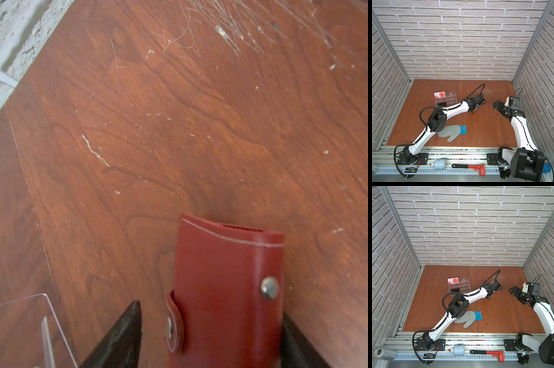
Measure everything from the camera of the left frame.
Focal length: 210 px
* **the card holder seen at x=227, y=270 vertical misalignment, end effector frame:** 3 centimeters up
* **gripper lateral delta to the card holder seen at x=227, y=270:** 1 centimeter right
